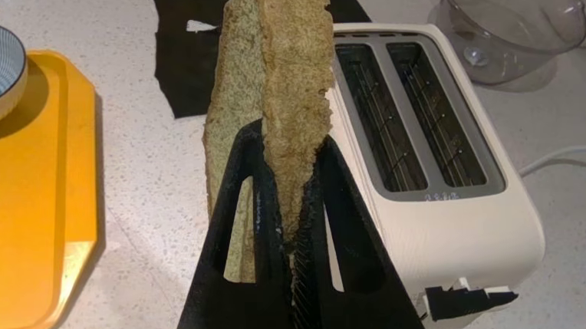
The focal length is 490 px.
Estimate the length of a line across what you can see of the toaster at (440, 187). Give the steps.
Real span ≈ 22.7 cm
Edge pixels: (361, 24), (499, 308)
Apparent span = sqrt((499 - 361)^2 + (308 - 24)^2) = 316 px
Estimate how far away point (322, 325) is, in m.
0.07
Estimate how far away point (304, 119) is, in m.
0.09
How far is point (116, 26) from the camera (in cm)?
59.0
